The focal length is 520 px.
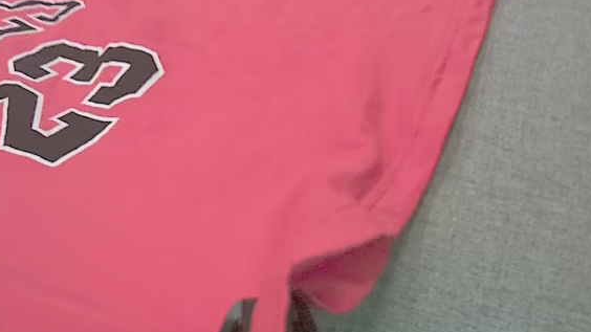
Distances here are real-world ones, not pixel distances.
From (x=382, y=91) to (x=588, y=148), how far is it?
0.085 meters

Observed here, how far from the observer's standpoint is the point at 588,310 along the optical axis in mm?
173

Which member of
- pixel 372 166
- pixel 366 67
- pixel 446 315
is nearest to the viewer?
pixel 446 315

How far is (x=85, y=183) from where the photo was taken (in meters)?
0.211

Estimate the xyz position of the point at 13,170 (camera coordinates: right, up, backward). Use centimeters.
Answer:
(-12.1, -0.1, -21.8)

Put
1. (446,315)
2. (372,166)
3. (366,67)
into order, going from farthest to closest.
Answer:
(366,67) → (372,166) → (446,315)

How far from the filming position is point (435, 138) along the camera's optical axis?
218 mm

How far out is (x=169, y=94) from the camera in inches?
9.72

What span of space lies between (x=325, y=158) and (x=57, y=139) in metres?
0.120

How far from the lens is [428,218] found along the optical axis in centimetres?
20.0

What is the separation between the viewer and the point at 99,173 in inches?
8.45

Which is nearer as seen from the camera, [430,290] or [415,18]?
[430,290]

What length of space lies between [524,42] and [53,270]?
0.230 meters

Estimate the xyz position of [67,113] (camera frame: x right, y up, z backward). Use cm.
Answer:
(-10.6, 2.4, -24.3)

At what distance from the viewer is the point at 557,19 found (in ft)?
0.895

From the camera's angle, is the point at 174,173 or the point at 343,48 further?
the point at 343,48

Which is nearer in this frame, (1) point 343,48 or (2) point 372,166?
(2) point 372,166

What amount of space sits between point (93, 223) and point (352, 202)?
0.099 meters

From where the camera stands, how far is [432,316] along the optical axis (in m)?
0.175

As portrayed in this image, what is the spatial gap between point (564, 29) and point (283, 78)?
0.136 metres

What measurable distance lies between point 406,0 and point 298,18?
0.182 feet

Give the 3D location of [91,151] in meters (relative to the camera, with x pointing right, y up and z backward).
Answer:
(-0.088, 0.007, -0.224)

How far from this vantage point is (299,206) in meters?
0.191
